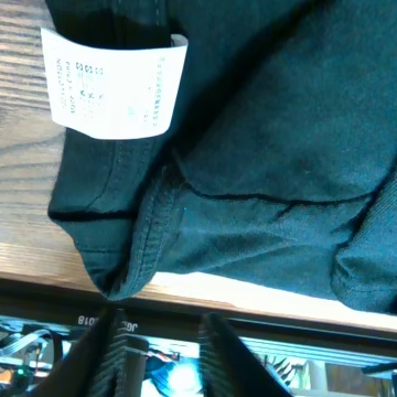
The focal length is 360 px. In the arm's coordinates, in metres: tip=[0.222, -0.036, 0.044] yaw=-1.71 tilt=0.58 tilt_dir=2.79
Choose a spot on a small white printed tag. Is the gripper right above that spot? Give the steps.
Small white printed tag: pixel (114, 93)
Where the gripper would land: (181, 181)
Error right in the image: about -0.018 m
Error up in the image: about 0.036 m
Image right, in the arm's axes = (cos(yaw), sin(yaw)) = (cos(-1.71), sin(-1.71)) = (-0.139, -0.990)
Image up, in the arm's axes = (-sin(yaw), cos(yaw)) = (0.990, -0.139)
Move = error right * image right + error up * image up = -0.018 * (-0.139, -0.990) + 0.036 * (0.990, -0.139) = (0.038, 0.013) m
Goal = tip + move = (0.222, -0.036) + (0.038, 0.013) = (0.260, -0.023) m
Length of the move = sqrt(0.038^2 + 0.013^2) = 0.040 m
Lined up (within 0.02 m)? 0.040 >= 0.02, so no
